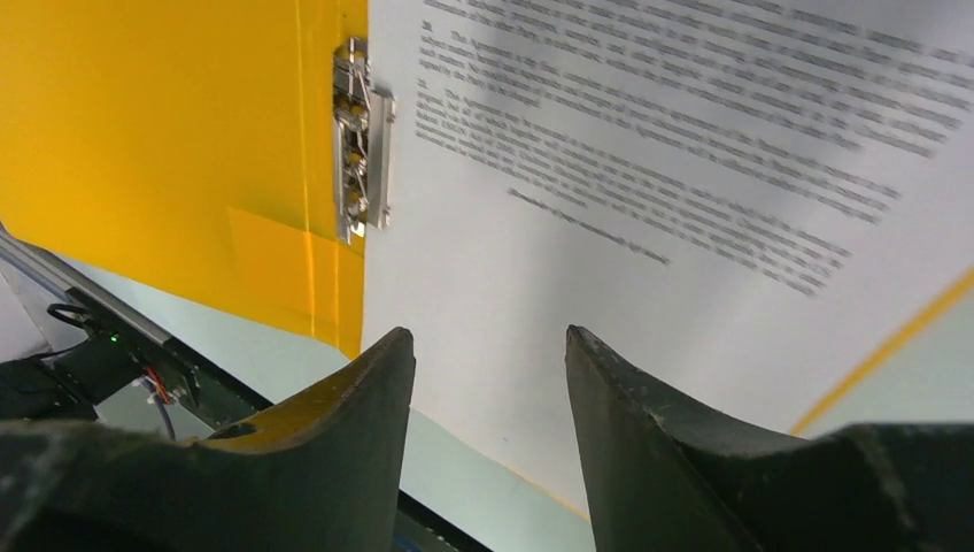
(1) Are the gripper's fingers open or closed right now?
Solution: The gripper is open, with a clear gap between its two fingers.
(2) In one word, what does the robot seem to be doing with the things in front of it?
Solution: Filing
(3) Robot, is the metal clip at (363,144) under 3 inches from your finger tips?
Solution: No.
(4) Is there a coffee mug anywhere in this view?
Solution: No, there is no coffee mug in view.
